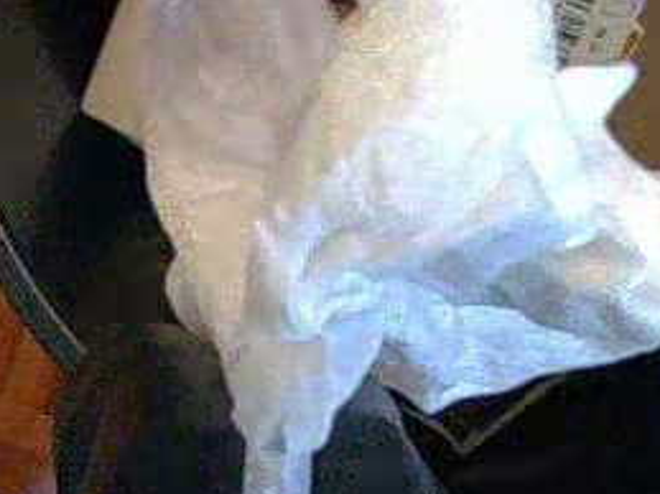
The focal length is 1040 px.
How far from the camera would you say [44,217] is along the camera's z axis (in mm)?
280

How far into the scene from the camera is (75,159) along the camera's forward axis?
31.5 cm

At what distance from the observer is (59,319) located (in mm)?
250

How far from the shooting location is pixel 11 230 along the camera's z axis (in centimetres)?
25.4

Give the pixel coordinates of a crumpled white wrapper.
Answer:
(454, 197)

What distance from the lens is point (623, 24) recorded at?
0.377m

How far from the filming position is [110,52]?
0.330 meters

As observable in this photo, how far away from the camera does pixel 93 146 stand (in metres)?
0.328

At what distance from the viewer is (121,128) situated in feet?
1.086
